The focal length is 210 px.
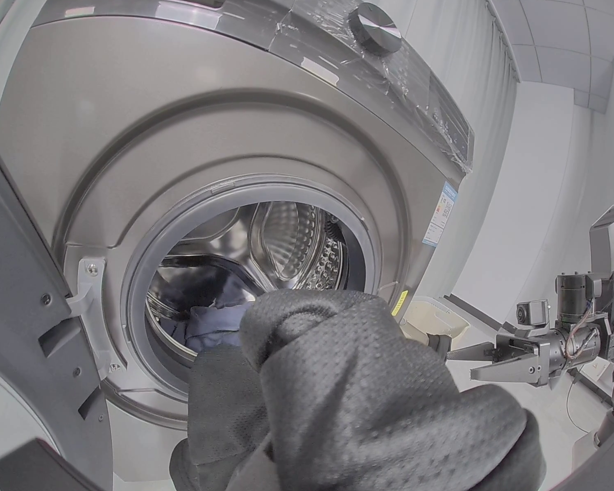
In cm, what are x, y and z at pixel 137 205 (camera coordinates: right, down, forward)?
(-13.2, -3.4, 14.3)

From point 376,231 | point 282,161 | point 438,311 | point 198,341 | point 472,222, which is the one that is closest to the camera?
point 282,161

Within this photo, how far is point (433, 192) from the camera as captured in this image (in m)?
0.30

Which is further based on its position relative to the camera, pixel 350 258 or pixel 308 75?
pixel 350 258

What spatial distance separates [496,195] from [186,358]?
2829 mm

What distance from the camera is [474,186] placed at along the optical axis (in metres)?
1.53

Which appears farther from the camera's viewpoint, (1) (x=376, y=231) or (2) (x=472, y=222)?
(2) (x=472, y=222)

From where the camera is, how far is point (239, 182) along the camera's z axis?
0.17 metres

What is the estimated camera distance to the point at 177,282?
0.49 metres

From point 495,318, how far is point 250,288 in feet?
8.25

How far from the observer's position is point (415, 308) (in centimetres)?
88.4

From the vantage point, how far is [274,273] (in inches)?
22.88

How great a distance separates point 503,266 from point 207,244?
2.60 metres

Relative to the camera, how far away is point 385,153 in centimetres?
22.4

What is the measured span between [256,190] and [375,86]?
0.16 metres

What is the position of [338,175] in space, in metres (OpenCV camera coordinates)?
(0.031, -0.073, 0.217)

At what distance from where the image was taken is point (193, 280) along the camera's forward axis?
51.1cm

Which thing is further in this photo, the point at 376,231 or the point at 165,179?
the point at 376,231

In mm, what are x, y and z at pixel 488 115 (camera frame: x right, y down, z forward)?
(1501, -1170, 1303)

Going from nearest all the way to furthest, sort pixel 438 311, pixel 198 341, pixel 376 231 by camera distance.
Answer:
pixel 376 231, pixel 198 341, pixel 438 311

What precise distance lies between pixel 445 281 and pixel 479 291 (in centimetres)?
44.2

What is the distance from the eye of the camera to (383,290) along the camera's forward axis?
0.34 m

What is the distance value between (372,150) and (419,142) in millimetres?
80
